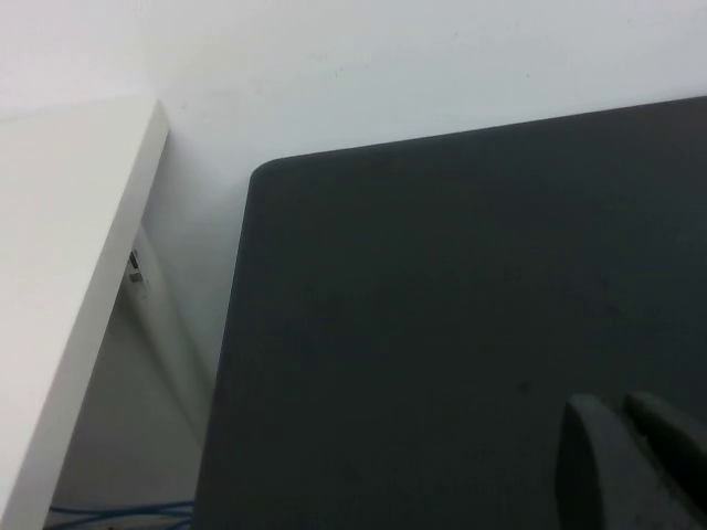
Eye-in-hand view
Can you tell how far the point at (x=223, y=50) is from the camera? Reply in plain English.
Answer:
0.591 m, roughly.
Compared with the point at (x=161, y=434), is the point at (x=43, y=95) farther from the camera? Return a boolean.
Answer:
False
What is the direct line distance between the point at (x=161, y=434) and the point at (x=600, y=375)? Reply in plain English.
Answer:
I get 0.533 m.
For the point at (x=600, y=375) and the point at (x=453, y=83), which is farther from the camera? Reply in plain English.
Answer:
That's the point at (x=453, y=83).
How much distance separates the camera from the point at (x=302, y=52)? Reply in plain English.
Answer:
Depth: 0.597 m.
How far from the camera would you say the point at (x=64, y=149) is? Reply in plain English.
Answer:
Close to 0.601 m.
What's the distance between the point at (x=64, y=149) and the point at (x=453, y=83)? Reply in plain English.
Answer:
The distance is about 0.355 m.
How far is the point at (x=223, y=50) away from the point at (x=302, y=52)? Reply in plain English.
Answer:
Close to 0.068 m.
